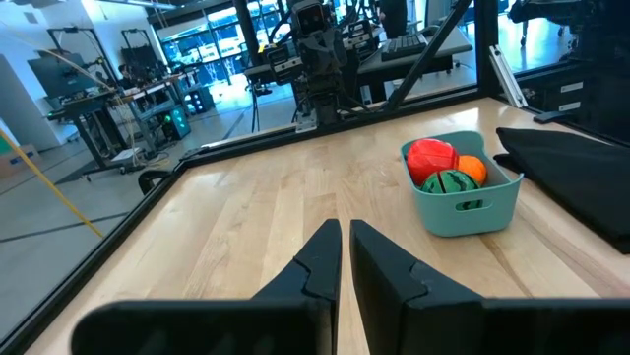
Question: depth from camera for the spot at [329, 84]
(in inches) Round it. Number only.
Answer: 27

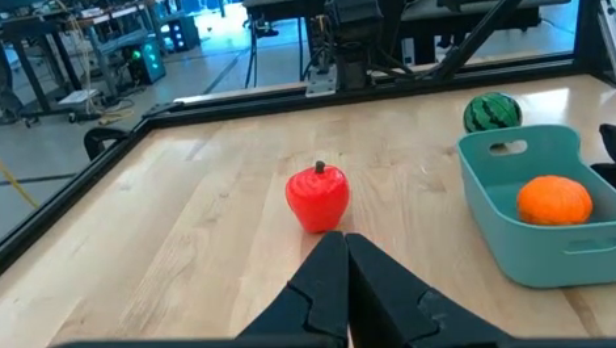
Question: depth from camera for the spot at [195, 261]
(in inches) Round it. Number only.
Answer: 15

